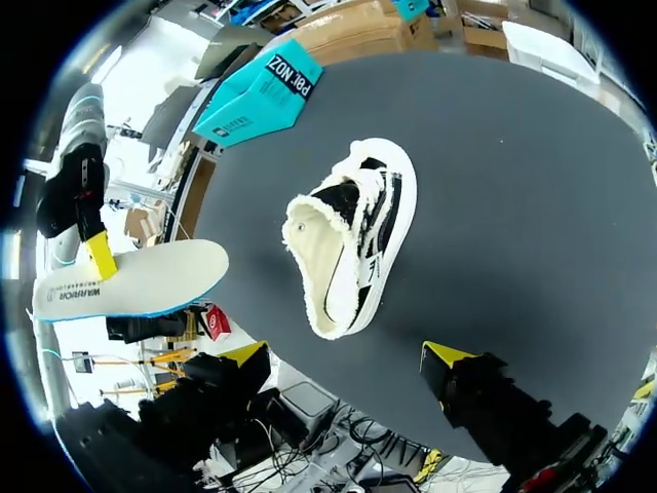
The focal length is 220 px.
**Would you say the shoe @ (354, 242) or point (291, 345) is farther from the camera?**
point (291, 345)

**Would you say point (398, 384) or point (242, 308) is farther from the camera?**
point (242, 308)

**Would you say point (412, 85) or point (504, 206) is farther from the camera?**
point (412, 85)

